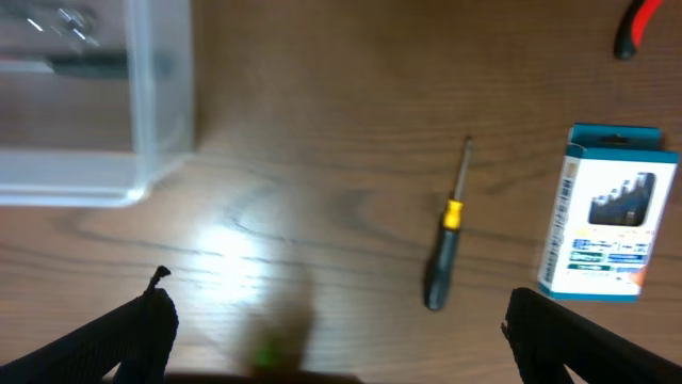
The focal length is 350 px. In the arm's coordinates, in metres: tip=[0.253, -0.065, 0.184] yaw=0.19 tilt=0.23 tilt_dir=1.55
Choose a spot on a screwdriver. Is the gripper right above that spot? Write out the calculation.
Screwdriver: pixel (439, 270)
Where the gripper would land: (328, 183)
Gap right in the picture ≈ 0.094 m
Gap up in the picture ≈ -0.072 m
Picture right, in the arm's axes = (cos(yaw), sin(yaw)) = (cos(0.19), sin(0.19)) = (0.982, 0.189)
Picture up, in the arm's axes = (-sin(yaw), cos(yaw)) = (-0.189, 0.982)
Move = gap right × picture right + gap up × picture up = 0.094 × (0.982, 0.189) + (-0.072) × (-0.189, 0.982) = (0.106, -0.053) m
New position = tip + move = (0.253, -0.065) + (0.106, -0.053) = (0.359, -0.118) m
Length of the move = √(0.106² + (-0.053)²) = 0.119 m
Lined up (within 0.02 m)? 0.119 ≥ 0.02, so no
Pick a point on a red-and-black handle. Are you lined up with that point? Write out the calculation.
Red-and-black handle: pixel (629, 41)
Where the gripper would land: (328, 183)
Gap right in the picture ≈ 0.226 m
Gap up in the picture ≈ 0.111 m
Picture right, in the arm's axes = (cos(yaw), sin(yaw)) = (cos(0.19), sin(0.19)) = (0.982, 0.189)
Picture up, in the arm's axes = (-sin(yaw), cos(yaw)) = (-0.189, 0.982)
Move = gap right × picture right + gap up × picture up = 0.226 × (0.982, 0.189) + 0.111 × (-0.189, 0.982) = (0.201, 0.152) m
New position = tip + move = (0.253, -0.065) + (0.201, 0.152) = (0.454, 0.087) m
Length of the move = √(0.201² + 0.152²) = 0.252 m
Lined up (within 0.02 m)? 0.252 ≥ 0.02, so no
